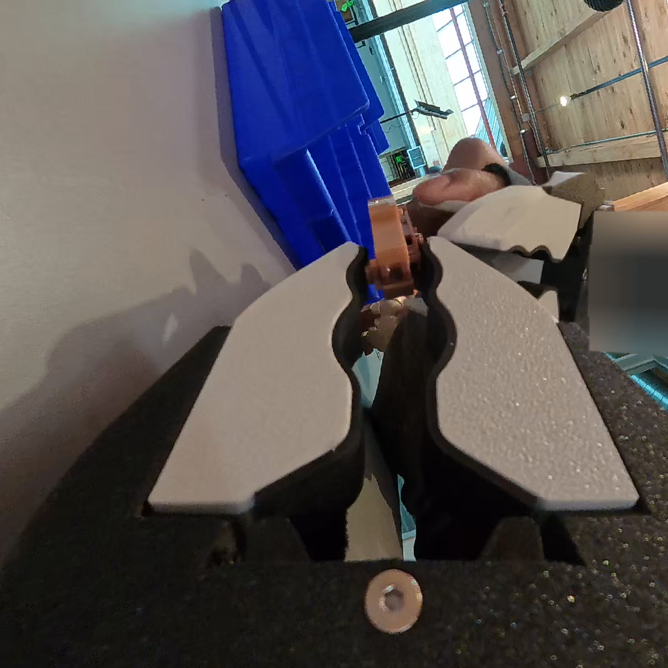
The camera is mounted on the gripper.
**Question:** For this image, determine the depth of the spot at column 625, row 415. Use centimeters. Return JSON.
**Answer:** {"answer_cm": 7.1}

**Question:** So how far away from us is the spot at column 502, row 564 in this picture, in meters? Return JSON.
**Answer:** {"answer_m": 0.054}

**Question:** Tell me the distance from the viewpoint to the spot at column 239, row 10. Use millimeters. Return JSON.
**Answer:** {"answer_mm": 447}

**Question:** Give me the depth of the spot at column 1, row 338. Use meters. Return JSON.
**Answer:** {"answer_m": 0.113}

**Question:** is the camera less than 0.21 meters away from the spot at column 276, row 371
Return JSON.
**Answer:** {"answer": true}

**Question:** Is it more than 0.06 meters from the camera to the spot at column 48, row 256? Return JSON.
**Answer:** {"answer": true}

